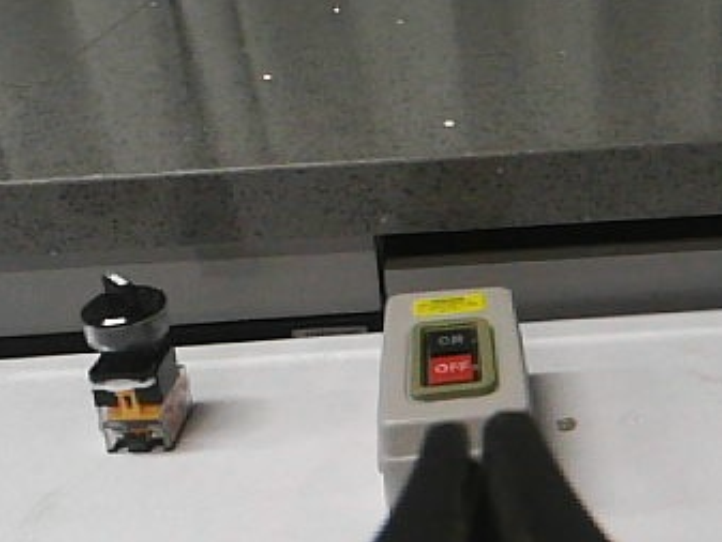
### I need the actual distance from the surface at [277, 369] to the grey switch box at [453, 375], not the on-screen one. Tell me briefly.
It's about 144 millimetres.

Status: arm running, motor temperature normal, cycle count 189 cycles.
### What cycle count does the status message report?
189 cycles

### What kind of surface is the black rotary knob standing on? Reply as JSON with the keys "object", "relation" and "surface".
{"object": "black rotary knob", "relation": "on", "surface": "white flat surface"}

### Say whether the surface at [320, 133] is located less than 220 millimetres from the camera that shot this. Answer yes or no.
No.

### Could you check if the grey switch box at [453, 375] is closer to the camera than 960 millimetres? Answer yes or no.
Yes.

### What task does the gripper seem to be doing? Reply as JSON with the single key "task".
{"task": "reaching for or pressing on the switch box"}

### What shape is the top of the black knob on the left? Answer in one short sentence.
It is round, with a raised handle across it.

